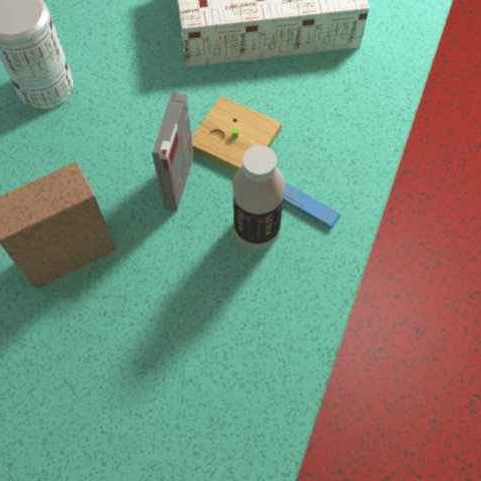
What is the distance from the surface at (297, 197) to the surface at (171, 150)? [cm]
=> 15.5
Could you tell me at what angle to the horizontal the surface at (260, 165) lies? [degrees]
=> 0
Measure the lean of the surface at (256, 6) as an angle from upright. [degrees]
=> 90
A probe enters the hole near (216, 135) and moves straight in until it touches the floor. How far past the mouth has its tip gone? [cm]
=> 0.4
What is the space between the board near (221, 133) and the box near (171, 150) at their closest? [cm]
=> 0.5
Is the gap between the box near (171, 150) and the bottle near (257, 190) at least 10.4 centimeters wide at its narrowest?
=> no
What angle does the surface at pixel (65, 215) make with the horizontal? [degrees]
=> 89
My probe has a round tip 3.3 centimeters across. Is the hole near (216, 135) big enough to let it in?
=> no
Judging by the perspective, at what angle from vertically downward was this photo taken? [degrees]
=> 26
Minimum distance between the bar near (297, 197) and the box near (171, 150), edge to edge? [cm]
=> 10.1
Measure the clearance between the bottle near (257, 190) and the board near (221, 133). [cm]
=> 3.8
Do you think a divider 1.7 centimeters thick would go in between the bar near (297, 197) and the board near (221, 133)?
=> yes
